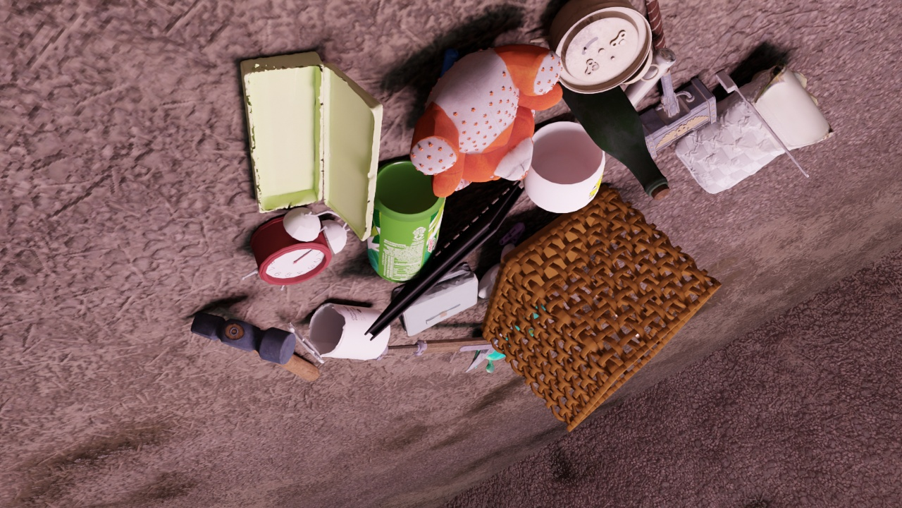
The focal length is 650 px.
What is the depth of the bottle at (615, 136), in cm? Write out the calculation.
Edges: (562, 88), (664, 195)
Real size ~ 15.1 cm
Size in the image = sqrt((664 - 562)**2 + (195 - 88)**2) = 148 px
Depth = focal length * real size / size in the image = 650 * 15.1 / 148 = 66.3 cm
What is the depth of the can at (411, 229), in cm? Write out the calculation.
Edges: (409, 160), (389, 281)
Real size ~ 14.0 cm
Size in the image = sqrt((409 - 389)**2 + (281 - 160)**2) = 123 px
Depth = focal length * real size / size in the image = 650 * 14.0 / 123 = 74.0 cm
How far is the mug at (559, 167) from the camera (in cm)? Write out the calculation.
Edges: (564, 121), (564, 213)
Real size ~ 11.0 cm
Size in the image = 213 - 121 = 92 px
Depth = focal length * real size / size in the image = 650 * 11.0 / 92 = 77.7 cm
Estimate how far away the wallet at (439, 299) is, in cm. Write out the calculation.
Edges: (402, 325), (477, 278)
Real size ~ 13.6 cm
Size in the image = sqrt((477 - 402)**2 + (325 - 278)**2) = 89 px
Depth = focal length * real size / size in the image = 650 * 13.6 / 89 = 99.3 cm
